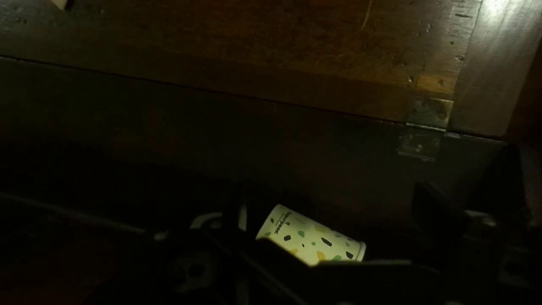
**Question:** Checking: how far is the surface at (262,123) from my camera right now? Use centimeters.
**Answer:** 38.4 cm.

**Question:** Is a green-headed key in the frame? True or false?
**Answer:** False.

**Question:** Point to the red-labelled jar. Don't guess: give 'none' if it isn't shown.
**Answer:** none

